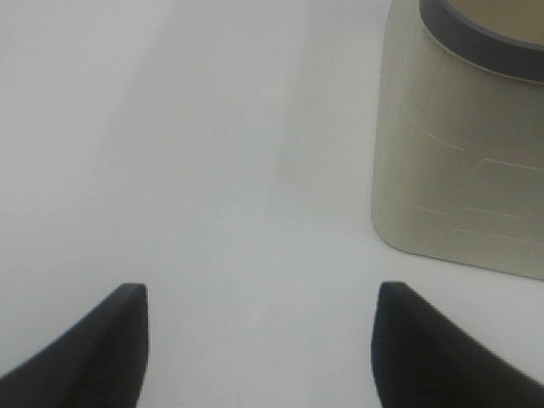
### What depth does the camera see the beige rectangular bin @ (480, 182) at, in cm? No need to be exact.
32

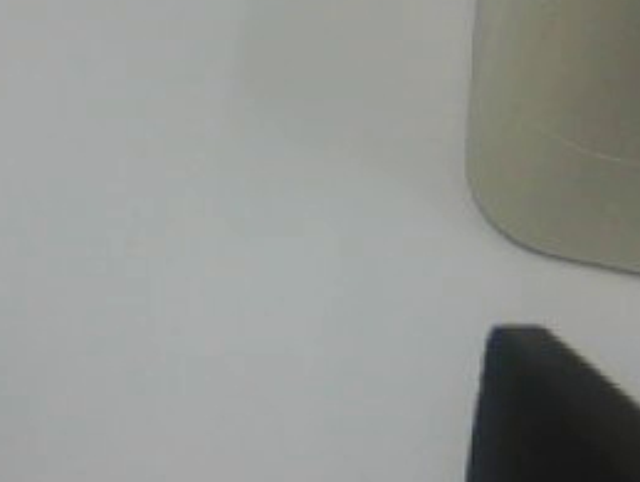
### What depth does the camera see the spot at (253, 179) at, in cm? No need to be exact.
42

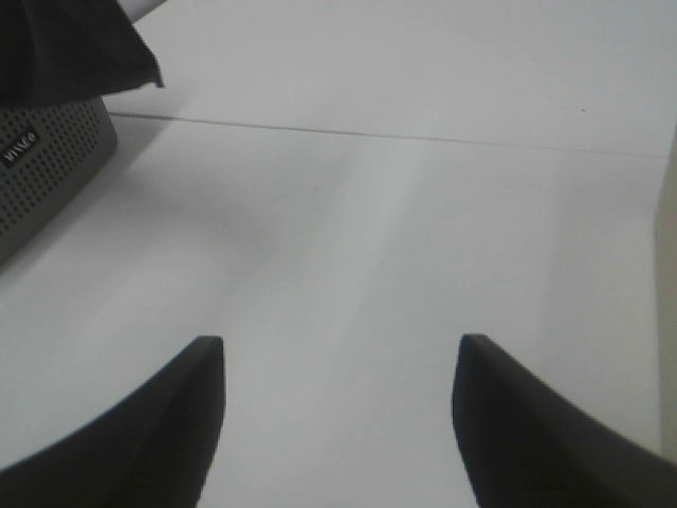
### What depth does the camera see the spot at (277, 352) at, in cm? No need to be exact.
46

